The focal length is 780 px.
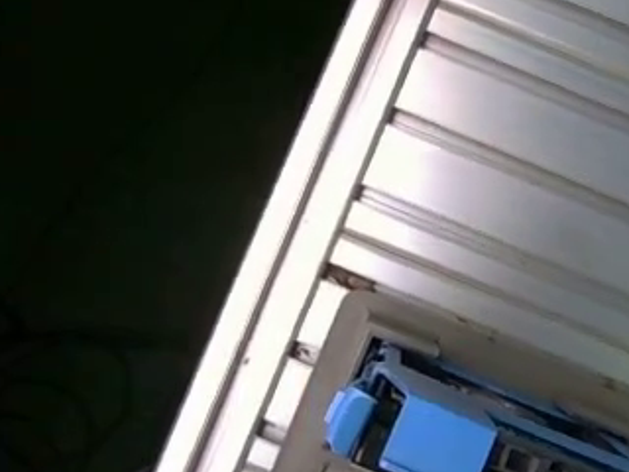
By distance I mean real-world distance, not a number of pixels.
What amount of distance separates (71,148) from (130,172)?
10.0 cm

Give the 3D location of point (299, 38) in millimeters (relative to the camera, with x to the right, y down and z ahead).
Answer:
(-21, -310, 1225)

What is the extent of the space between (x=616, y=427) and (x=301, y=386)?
145 mm

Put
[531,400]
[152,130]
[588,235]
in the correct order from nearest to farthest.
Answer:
[531,400] < [588,235] < [152,130]

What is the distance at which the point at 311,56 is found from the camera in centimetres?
122.2

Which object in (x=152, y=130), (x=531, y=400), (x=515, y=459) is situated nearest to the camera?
(x=515, y=459)

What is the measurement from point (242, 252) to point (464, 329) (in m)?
0.882

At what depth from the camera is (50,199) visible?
1.261 meters

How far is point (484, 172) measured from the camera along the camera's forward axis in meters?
0.363

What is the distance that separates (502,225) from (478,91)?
6.5 centimetres

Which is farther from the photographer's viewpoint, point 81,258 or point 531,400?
point 81,258

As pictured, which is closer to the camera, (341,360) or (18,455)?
(341,360)

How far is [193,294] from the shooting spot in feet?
4.049

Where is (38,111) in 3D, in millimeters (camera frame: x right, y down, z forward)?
(-427, -195, 1265)

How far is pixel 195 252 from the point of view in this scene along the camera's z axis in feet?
4.051

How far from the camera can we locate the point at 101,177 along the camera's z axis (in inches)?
49.33

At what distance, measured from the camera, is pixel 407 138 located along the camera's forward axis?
1.207 feet

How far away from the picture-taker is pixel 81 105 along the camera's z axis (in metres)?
1.258

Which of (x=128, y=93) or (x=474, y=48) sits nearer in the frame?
(x=474, y=48)

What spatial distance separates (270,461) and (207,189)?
89.4 cm

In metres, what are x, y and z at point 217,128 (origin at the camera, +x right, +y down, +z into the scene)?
(-0.149, -0.167, 1.235)

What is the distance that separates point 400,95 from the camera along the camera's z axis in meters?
0.369

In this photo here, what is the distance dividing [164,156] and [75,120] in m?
0.149
